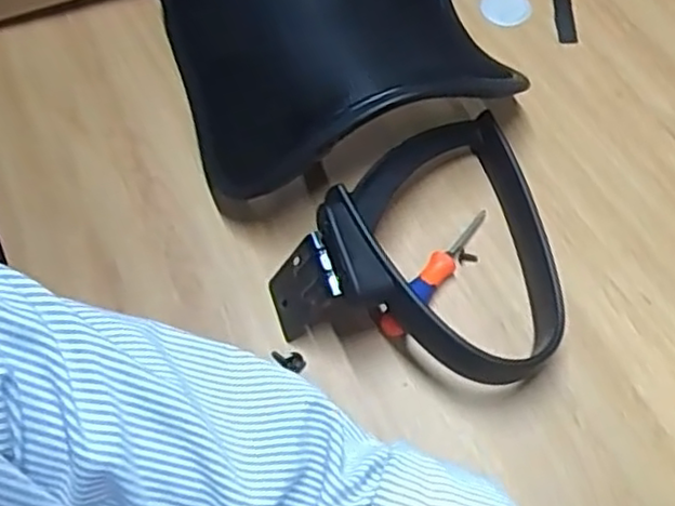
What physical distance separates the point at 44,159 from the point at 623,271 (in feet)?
2.268

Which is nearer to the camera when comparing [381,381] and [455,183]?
[381,381]

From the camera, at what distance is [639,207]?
0.842 m

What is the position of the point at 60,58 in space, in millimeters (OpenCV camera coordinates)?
(-363, -255, 953)

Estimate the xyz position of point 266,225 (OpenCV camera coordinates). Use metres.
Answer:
(-0.082, -0.032, 0.840)

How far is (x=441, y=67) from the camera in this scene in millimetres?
783

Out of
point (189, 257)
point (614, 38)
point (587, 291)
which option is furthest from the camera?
point (614, 38)

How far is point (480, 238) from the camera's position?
0.808m

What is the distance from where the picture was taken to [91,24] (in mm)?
1048

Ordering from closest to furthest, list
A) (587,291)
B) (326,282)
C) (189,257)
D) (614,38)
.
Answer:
(326,282), (587,291), (189,257), (614,38)

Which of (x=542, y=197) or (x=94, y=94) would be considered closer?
(x=542, y=197)

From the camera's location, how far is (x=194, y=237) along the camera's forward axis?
0.856 metres

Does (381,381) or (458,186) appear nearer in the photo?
(381,381)

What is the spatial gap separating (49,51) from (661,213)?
806 mm

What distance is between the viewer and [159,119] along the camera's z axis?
0.904 metres

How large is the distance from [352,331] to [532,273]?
0.199 meters

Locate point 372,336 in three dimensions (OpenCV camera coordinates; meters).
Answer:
(0.037, 0.087, 0.756)

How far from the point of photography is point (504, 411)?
726 mm

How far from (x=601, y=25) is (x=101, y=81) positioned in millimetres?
672

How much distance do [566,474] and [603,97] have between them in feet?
1.576

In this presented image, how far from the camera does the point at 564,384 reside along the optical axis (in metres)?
0.721

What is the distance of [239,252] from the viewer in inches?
33.02

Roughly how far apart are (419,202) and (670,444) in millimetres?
363
